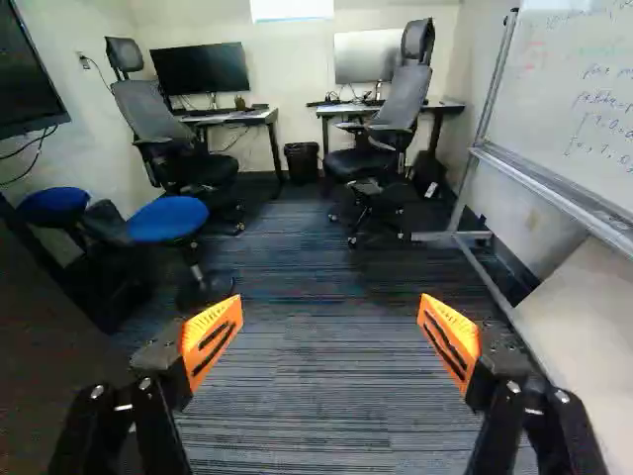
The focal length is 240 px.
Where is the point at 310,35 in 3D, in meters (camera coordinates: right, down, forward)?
(-0.135, -1.845, 2.016)

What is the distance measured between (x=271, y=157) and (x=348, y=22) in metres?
1.428

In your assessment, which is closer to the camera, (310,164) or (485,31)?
(485,31)

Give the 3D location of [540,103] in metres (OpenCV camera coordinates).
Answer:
(0.798, -0.536, 0.849)

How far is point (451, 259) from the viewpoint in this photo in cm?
150.0

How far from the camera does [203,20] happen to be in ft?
6.443

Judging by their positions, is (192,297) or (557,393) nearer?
(557,393)

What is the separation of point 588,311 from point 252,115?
2.443 metres

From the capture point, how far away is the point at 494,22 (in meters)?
1.488

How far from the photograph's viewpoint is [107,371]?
2.166ft

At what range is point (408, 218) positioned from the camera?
1941mm

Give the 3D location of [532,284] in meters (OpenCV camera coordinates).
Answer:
(1.113, 0.199, 1.247)

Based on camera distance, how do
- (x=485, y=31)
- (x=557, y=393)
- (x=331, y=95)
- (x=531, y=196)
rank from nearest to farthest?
(x=557, y=393) → (x=531, y=196) → (x=485, y=31) → (x=331, y=95)

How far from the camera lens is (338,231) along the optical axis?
6.025ft

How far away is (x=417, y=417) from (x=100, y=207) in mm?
2345

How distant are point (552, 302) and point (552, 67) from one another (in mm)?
883

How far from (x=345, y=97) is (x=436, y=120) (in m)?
0.923

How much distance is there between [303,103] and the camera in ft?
7.732

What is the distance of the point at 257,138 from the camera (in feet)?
8.567

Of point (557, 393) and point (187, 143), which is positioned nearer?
point (557, 393)

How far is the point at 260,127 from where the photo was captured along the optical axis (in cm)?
253.9

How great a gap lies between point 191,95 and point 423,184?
2.468 meters

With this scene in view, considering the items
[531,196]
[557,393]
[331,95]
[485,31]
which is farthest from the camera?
[331,95]
